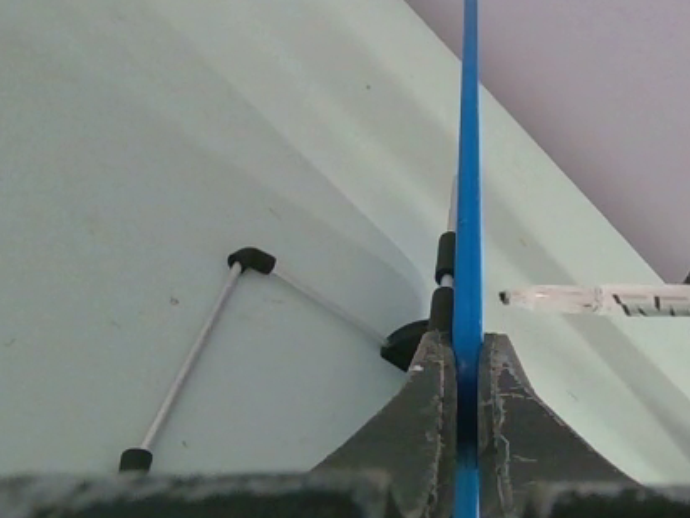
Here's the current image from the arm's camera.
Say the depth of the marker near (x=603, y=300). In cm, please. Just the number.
21.2
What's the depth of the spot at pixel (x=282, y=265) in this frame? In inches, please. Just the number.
16.4
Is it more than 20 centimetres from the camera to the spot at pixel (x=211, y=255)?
Yes
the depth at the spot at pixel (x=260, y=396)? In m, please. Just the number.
0.348
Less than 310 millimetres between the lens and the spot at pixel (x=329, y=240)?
No
